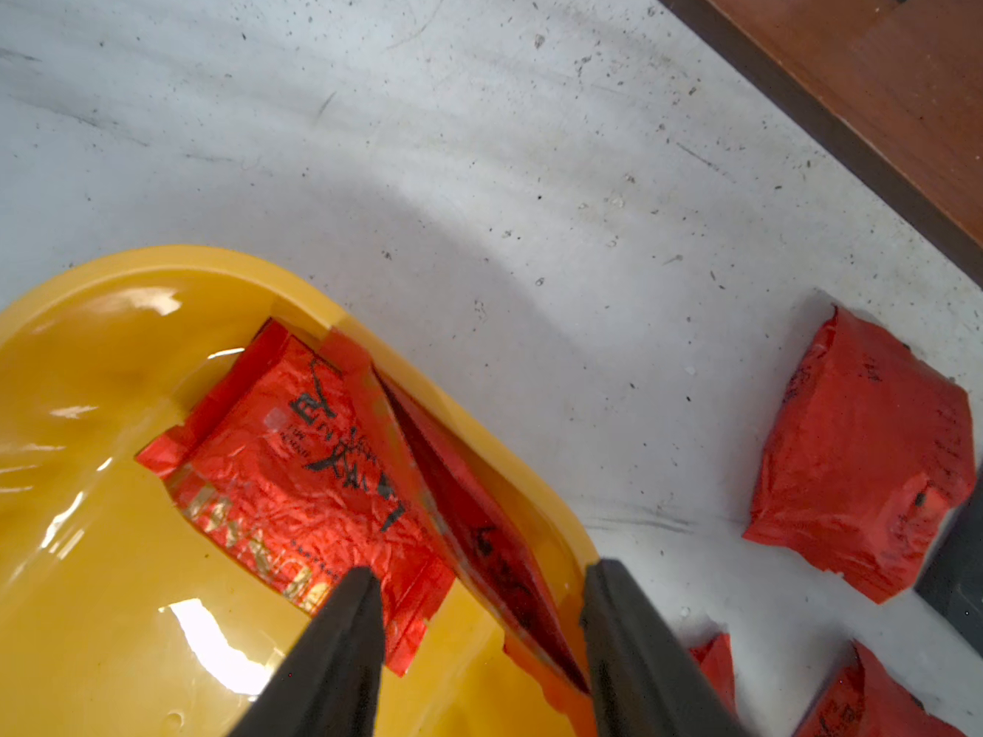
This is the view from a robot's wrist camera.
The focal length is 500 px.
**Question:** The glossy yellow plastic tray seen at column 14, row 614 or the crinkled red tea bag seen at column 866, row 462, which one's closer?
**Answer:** The glossy yellow plastic tray.

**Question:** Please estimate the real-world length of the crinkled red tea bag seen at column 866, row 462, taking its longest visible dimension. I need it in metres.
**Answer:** 0.084 metres.

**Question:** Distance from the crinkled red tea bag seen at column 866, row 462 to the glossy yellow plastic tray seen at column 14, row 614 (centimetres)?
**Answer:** 27.8 centimetres.

